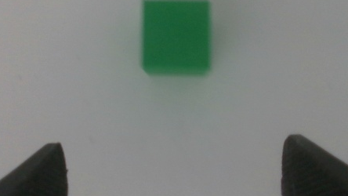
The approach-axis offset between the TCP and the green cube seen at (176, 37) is 5.8 inches.
